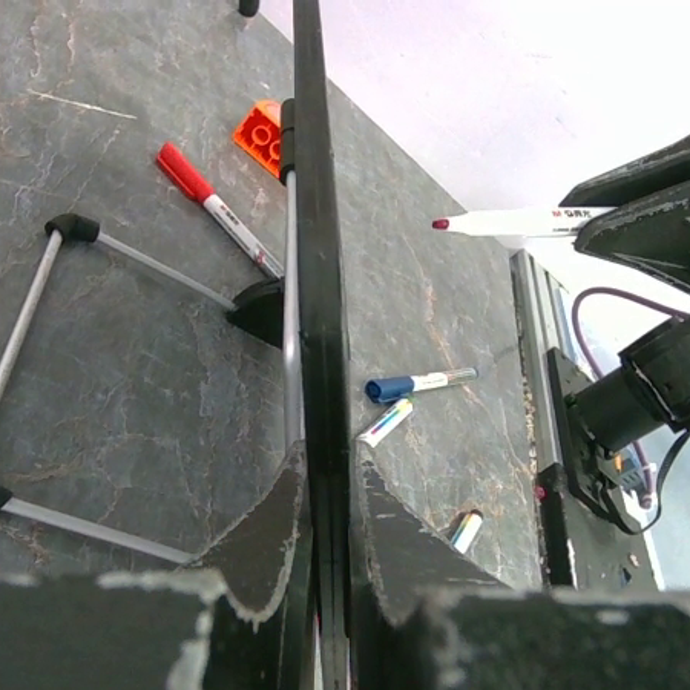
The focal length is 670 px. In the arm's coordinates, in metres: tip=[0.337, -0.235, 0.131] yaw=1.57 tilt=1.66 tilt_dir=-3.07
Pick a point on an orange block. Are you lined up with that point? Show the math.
Orange block: at (258, 131)
Spot straight below the gripper: (106, 644)
Error right in the picture ≈ 0.010 m
Error up in the picture ≈ 0.370 m
Picture right, in the arm's axes = (cos(yaw), sin(yaw)) = (cos(1.57), sin(1.57)) = (0.001, 1.000)
Picture up, in the arm's axes = (-sin(yaw), cos(yaw)) = (-1.000, 0.001)
Move = error right * picture right + error up * picture up = 0.010 * (0.001, 1.000) + 0.370 * (-1.000, 0.001) = (-0.370, 0.010) m
New position = tip + move = (0.337, -0.235) + (-0.370, 0.010) = (-0.033, -0.225) m
Length of the move = sqrt((-0.370)^2 + 0.010^2) = 0.370 m
Lined up (within 0.02 m)? 0.370 >= 0.02, so no
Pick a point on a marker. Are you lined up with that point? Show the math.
Marker: at (190, 183)
Spot straight below the gripper: (106, 644)
Error right in the picture ≈ -0.022 m (measured parallel to the ground, though from here the point appears right of the landing spot)
Error up in the picture ≈ 0.269 m
Picture right, in the arm's axes = (cos(yaw), sin(yaw)) = (cos(1.57), sin(1.57)) = (0.001, 1.000)
Picture up, in the arm's axes = (-sin(yaw), cos(yaw)) = (-1.000, 0.001)
Move = error right * picture right + error up * picture up = -0.022 * (0.001, 1.000) + 0.269 * (-1.000, 0.001) = (-0.269, -0.022) m
New position = tip + move = (0.337, -0.235) + (-0.269, -0.022) = (0.068, -0.257) m
Length of the move = sqrt((-0.269)^2 + (-0.022)^2) = 0.270 m
Lined up (within 0.02 m)? 0.270 >= 0.02, so no
